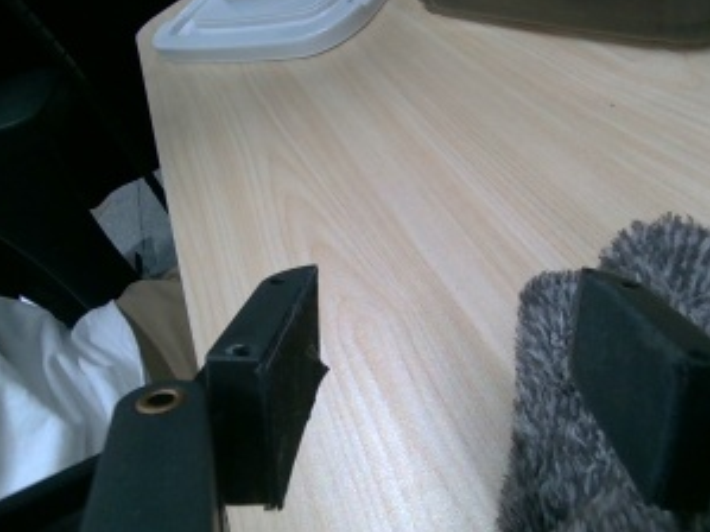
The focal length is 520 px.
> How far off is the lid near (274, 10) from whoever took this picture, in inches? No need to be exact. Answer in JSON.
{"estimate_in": 15}
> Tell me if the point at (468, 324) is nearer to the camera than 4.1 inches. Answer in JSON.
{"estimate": false}
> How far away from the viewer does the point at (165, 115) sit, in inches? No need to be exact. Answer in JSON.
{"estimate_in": 15}
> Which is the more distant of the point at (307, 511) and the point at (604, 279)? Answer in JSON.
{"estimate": "point at (307, 511)"}
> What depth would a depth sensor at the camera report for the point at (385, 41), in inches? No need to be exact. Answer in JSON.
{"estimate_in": 12}
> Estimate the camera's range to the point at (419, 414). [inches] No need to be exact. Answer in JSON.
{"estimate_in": 7}
